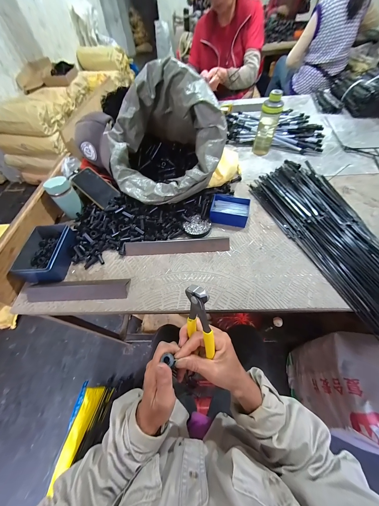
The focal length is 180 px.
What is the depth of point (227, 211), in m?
0.514
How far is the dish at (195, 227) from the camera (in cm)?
52.8
